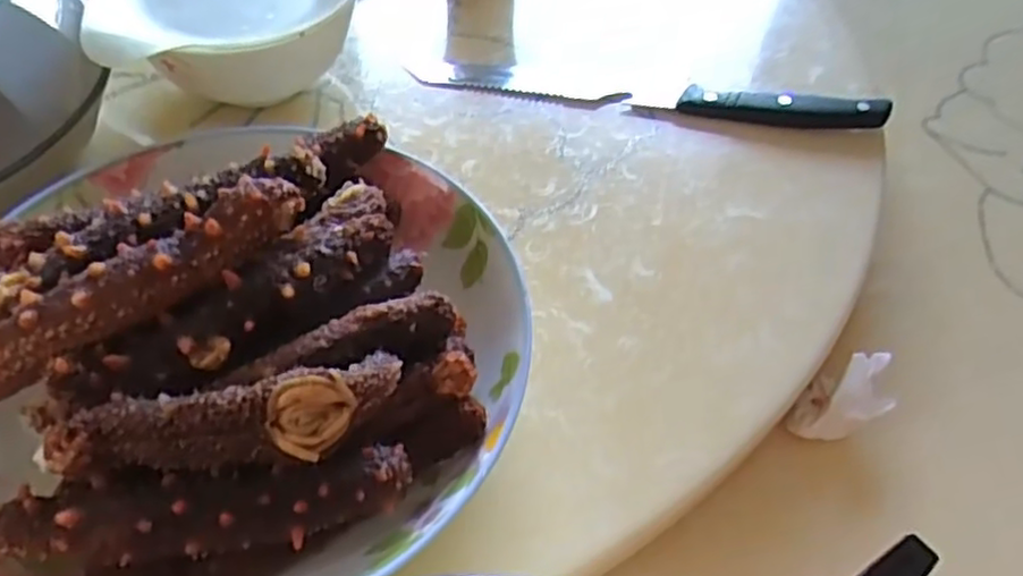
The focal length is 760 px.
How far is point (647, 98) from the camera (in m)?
0.384
